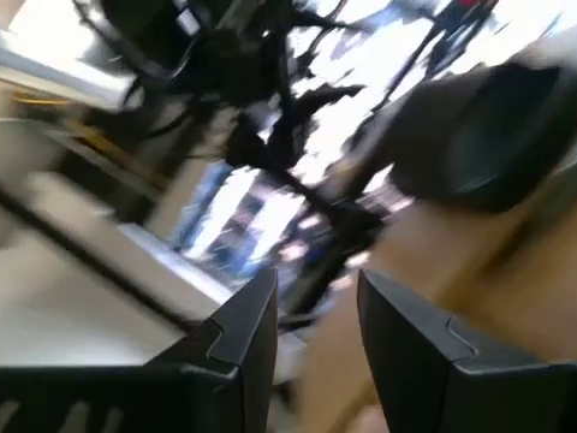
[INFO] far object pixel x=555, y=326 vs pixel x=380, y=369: Pixel x=555, y=326
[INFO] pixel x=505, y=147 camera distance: 248 millimetres
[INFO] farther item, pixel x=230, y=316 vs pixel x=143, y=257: Pixel x=143, y=257
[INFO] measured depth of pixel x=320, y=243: 1295 millimetres
